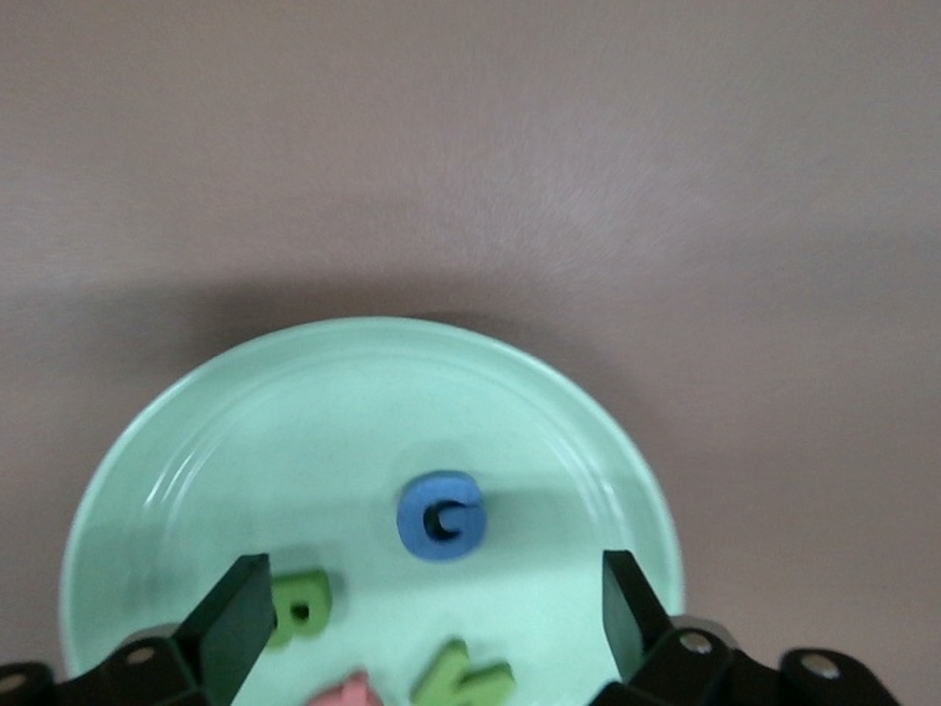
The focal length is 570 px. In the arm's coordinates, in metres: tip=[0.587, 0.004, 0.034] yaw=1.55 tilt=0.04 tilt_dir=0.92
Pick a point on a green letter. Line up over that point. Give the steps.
Green letter: at (303, 608)
Where the gripper would land: (438, 515)
Offset right in the picture ≈ -0.049 m
Offset up in the picture ≈ -0.036 m
Picture right, in the arm's axes = (cos(yaw), sin(yaw)) = (cos(1.55), sin(1.55)) = (0.021, 1.000)
Picture up, in the arm's axes = (-sin(yaw), cos(yaw)) = (-1.000, 0.021)
Move = offset right · picture right + offset up · picture up = -0.049 · (0.021, 1.000) + (-0.036) · (-1.000, 0.021) = (0.035, -0.050) m
Goal = tip + move = (0.587, 0.004) + (0.035, -0.050) = (0.622, -0.046) m
Length of the move = √(0.035² + (-0.050)²) = 0.061 m
Lined up to begin with (within 0.02 m)? 0.061 ≥ 0.02, so no
